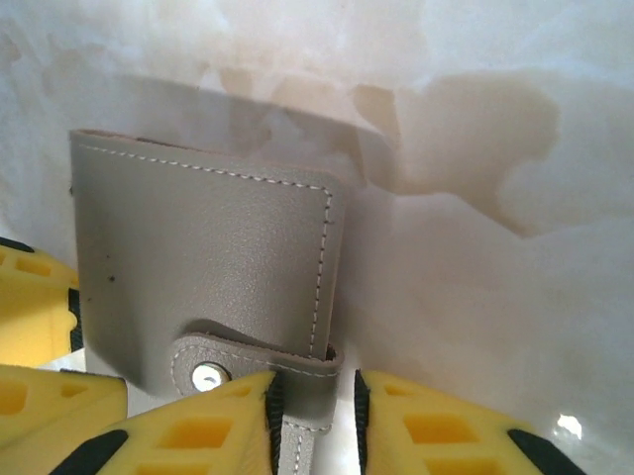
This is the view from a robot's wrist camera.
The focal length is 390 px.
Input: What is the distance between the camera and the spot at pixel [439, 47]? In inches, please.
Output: roughly 3 inches
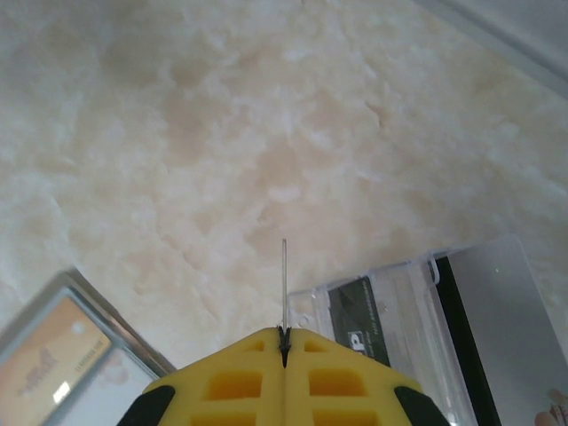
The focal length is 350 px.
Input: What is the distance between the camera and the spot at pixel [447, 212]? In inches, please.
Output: roughly 10 inches
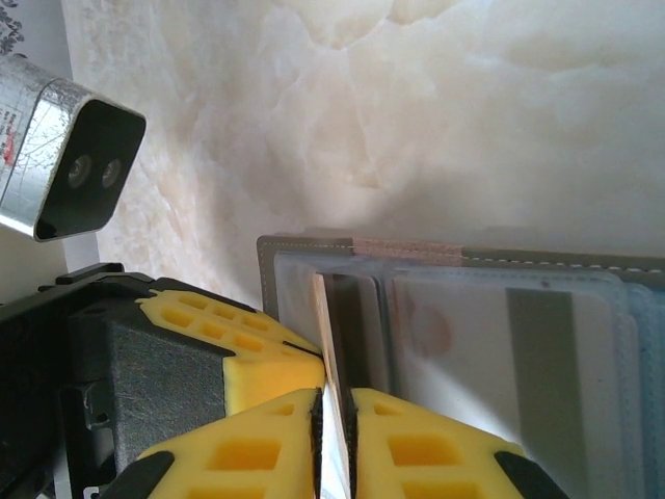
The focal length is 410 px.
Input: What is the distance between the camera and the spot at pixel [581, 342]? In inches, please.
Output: roughly 3 inches
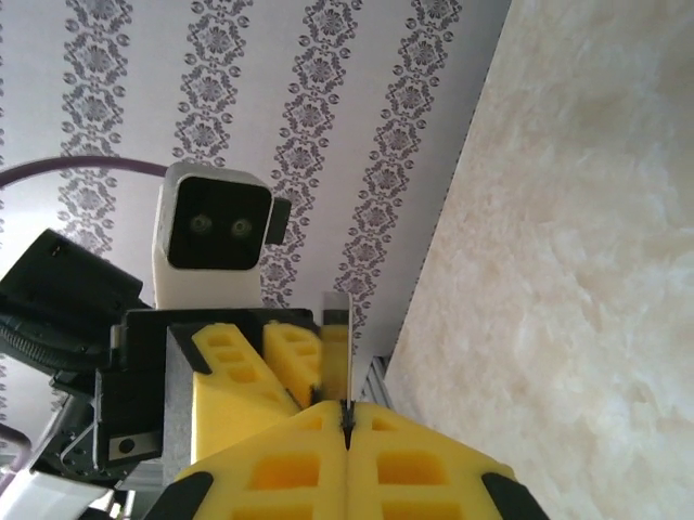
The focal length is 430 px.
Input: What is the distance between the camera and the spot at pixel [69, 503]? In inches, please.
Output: roughly 12 inches
